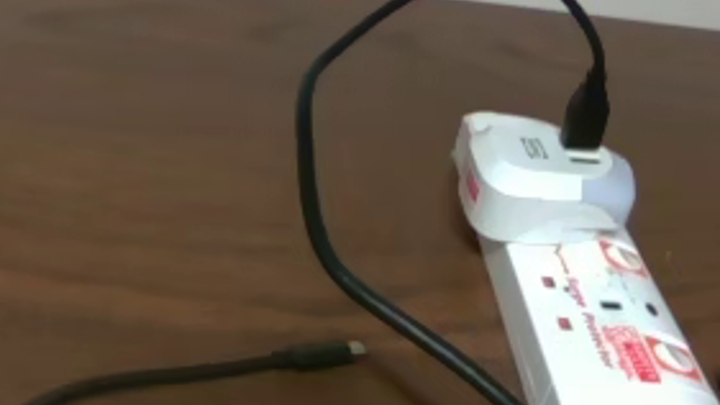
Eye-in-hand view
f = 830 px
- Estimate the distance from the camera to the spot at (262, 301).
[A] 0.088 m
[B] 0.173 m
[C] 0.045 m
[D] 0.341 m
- D
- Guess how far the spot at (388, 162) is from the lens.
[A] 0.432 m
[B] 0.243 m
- A
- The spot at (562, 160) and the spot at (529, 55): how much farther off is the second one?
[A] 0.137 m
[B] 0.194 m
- B
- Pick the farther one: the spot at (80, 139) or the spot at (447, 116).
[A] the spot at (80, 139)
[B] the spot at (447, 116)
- B
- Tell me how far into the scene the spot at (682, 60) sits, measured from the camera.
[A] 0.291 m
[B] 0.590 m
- B
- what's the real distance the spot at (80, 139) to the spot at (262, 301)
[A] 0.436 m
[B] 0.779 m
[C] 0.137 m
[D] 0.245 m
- C
